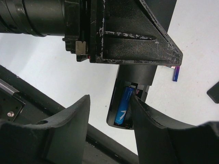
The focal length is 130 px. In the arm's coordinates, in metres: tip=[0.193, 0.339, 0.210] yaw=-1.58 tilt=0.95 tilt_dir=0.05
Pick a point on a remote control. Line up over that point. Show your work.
Remote control: pixel (138, 74)
Going straight down, the gripper lands at: (109, 97)
Error right in the picture ~ 0.031 m
Error up in the picture ~ 0.024 m
Picture right, in the arm's axes = (cos(yaw), sin(yaw)) = (cos(-1.58), sin(-1.58)) = (-0.009, -1.000)
Picture up, in the arm's axes = (-sin(yaw), cos(yaw)) = (1.000, -0.009)
Move = error right * picture right + error up * picture up = 0.031 * (-0.009, -1.000) + 0.024 * (1.000, -0.009) = (0.024, -0.031) m
Goal = tip + move = (0.193, 0.339) + (0.024, -0.031) = (0.217, 0.308) m
Distance to move = sqrt(0.024**2 + (-0.031)**2) = 0.039 m
Lined up to begin with (within 0.02 m)? 0.039 >= 0.02, so no
